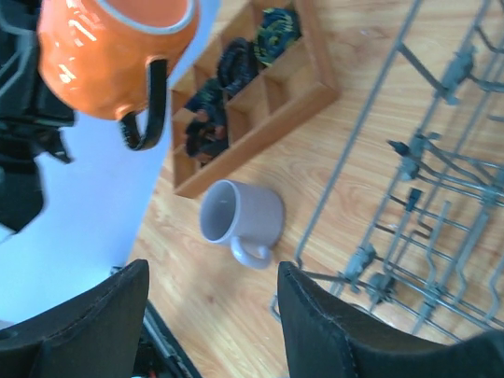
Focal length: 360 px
**Question:** Suppose the orange mug and the cup traded spots. Would the orange mug then be nearer the camera than the cup?
A. no B. yes
**Answer:** A

**Question:** Moving at the same steady speed straight from the camera, which could the gripper reach last, the cup or the orange mug?
A. the orange mug B. the cup
**Answer:** B

**Question:** Scrolling through this picture from its lower end, which of the orange mug or the cup do you come across first?
A. the cup B. the orange mug
**Answer:** A

**Question:** Suppose a bug flipped the camera feed horizontally. Would the orange mug then show up to the right or left of the cup?
A. left B. right
**Answer:** B

**Question:** If one arm comes in from the left edge of the photo and another from the right, which arm is farther from the orange mug, right or left?
A. right B. left
**Answer:** A

